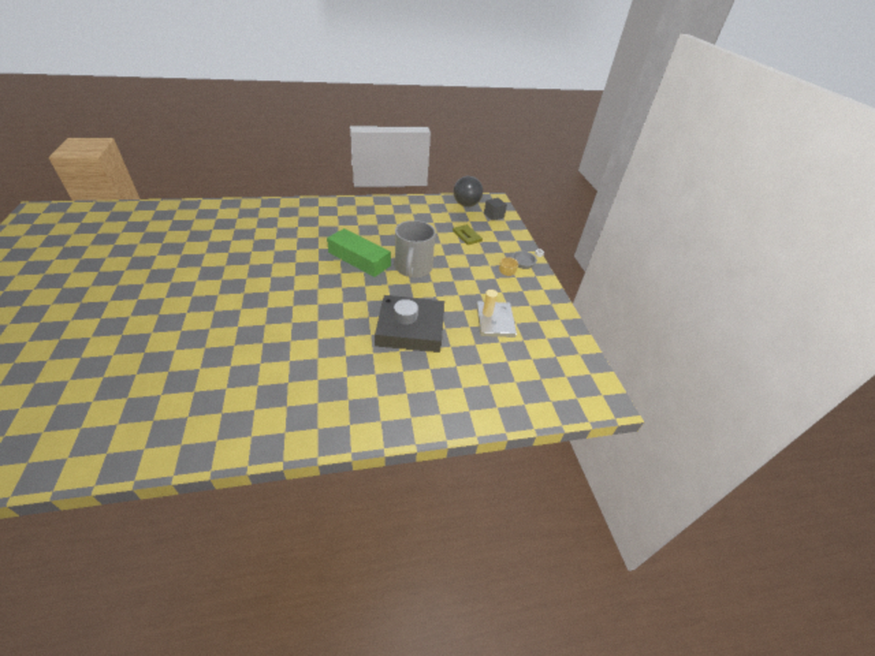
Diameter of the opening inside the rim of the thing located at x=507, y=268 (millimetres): 36
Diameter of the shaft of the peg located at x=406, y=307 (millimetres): 39
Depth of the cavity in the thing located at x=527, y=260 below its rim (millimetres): 9
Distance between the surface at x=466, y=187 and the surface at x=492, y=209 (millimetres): 80
